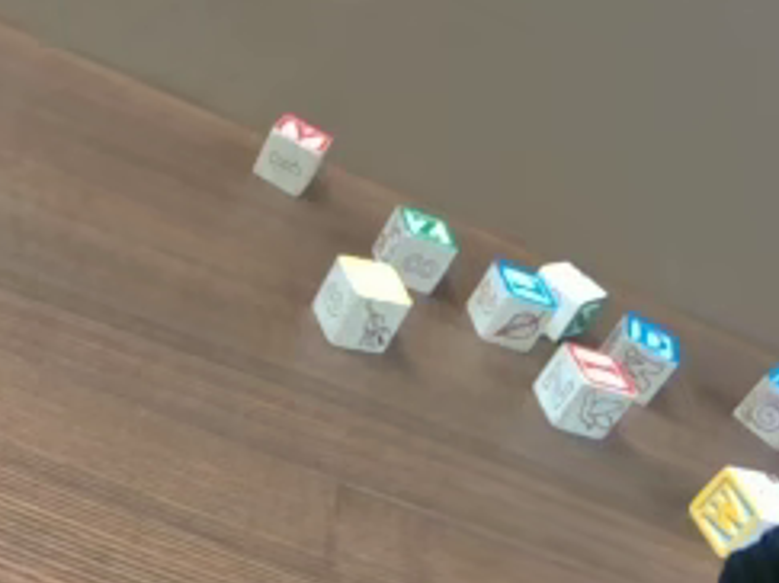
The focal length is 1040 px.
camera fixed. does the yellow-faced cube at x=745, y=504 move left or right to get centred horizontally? Left.
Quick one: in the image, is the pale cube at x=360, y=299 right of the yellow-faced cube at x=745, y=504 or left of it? Left.
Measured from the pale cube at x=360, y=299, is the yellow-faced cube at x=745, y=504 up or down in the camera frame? Down.
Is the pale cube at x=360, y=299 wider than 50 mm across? No.
